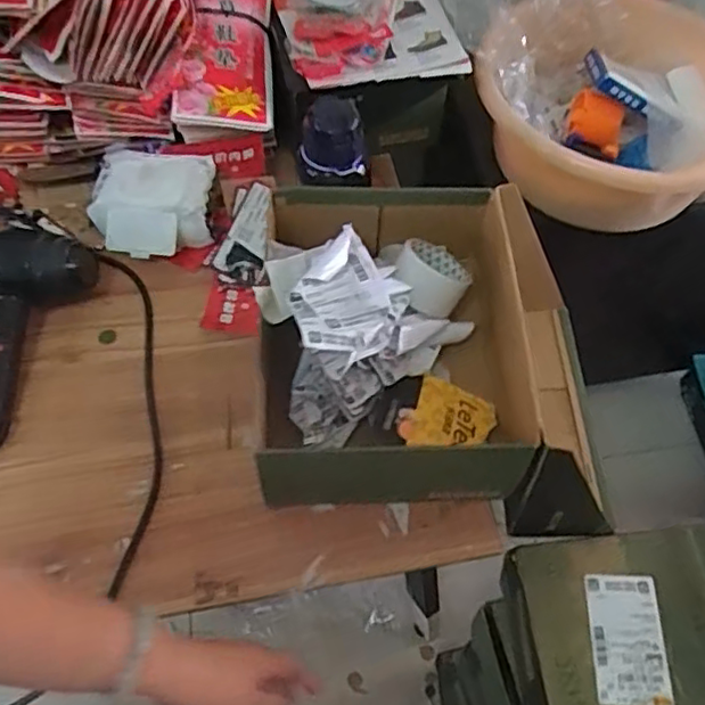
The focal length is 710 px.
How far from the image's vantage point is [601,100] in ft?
3.392

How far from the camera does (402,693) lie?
4.251 feet

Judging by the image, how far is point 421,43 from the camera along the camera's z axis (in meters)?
0.921

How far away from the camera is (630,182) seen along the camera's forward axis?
35.53 inches

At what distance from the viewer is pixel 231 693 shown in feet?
1.690

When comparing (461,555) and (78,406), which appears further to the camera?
(78,406)

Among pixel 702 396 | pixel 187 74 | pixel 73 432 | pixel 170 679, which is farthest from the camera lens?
pixel 702 396

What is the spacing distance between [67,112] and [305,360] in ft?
1.526

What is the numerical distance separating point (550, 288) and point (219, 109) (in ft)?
1.633

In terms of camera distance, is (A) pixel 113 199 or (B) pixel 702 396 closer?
(A) pixel 113 199

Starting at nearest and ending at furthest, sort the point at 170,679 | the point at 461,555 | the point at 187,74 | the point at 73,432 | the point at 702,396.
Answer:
the point at 170,679 → the point at 461,555 → the point at 73,432 → the point at 187,74 → the point at 702,396

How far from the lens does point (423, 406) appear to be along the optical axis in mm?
732

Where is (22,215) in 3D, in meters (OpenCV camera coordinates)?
(-0.427, -0.178, 0.932)

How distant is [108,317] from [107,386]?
88 millimetres

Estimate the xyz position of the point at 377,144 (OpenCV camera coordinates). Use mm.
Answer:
(36, -295, 992)

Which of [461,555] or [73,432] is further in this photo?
[73,432]

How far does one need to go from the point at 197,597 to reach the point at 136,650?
0.203 m

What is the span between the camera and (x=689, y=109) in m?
1.041

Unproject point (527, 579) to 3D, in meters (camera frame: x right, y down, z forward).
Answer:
(0.197, 0.254, 0.795)

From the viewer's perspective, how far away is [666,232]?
3.526 feet

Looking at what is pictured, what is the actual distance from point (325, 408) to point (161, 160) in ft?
1.297

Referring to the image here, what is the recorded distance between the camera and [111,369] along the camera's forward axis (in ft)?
2.685

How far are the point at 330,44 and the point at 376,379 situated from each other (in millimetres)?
449
